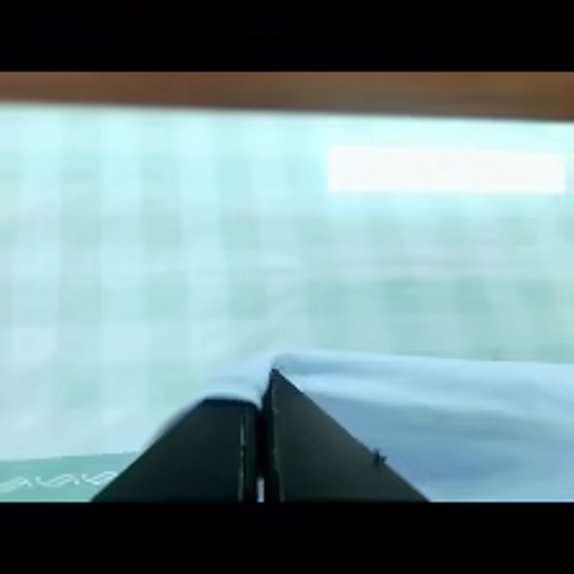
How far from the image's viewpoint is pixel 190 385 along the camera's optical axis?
53.0 cm

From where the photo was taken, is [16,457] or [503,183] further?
[503,183]

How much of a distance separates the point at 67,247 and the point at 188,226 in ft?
0.370

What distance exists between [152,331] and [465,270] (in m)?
0.321

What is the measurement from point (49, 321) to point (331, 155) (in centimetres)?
33.4

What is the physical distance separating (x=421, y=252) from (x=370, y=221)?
0.200 feet

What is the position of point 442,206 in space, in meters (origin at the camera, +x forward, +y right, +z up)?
(0.658, 0.187, 0.097)

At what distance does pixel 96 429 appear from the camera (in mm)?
502

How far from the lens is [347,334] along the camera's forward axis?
0.578 meters

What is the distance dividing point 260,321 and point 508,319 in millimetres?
253

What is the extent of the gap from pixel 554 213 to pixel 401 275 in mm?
209

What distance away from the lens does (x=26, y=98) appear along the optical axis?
0.618m

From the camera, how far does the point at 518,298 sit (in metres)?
0.627

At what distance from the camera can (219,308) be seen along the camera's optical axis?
0.565 m

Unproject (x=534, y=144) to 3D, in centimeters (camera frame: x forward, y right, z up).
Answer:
(71.4, 31.0, 17.7)

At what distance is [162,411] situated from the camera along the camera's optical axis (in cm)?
51.7

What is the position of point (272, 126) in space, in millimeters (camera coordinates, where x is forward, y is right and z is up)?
(658, 6, 182)

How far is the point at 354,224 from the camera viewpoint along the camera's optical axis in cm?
62.9

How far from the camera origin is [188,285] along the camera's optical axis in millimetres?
569

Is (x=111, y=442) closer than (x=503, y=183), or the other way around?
(x=111, y=442)
